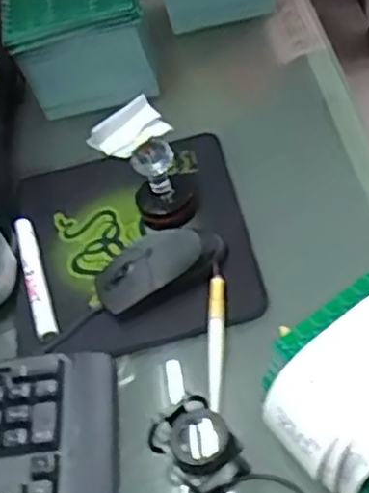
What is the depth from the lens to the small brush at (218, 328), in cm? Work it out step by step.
Edges: (217, 264), (216, 412)
Physical span across the line of sight ≈ 11.7 cm
Apparent span = √((217 - 216)² + (412 - 264)²) = 148 px
Focal length ≈ 690 px
Depth = focal length · physical span / apparent span = 690 · 11.7 / 148 = 54.5 cm
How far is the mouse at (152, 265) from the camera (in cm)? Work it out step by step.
Edges: (98, 299), (219, 236)
Physical span across the line of sight ≈ 11.6 cm
Apparent span = √((219 - 98)² + (299 - 236)²) = 136 px
Depth = focal length · physical span / apparent span = 690 · 11.6 / 136 = 58.9 cm
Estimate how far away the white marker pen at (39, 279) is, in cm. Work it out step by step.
Edges: (20, 218), (48, 336)
Physical span across the line of sight ≈ 10.7 cm
Apparent span = √((48 - 20)² + (336 - 218)²) = 121 px
Depth = focal length · physical span / apparent span = 690 · 10.7 / 121 = 61.0 cm
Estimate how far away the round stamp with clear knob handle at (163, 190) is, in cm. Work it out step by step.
Edges: (145, 142), (179, 226)
Physical span across the line of sight ≈ 8.2 cm
Apparent span = √((179 - 145)² + (226 - 142)²) = 91 px
Depth = focal length · physical span / apparent span = 690 · 8.2 / 91 = 62.2 cm
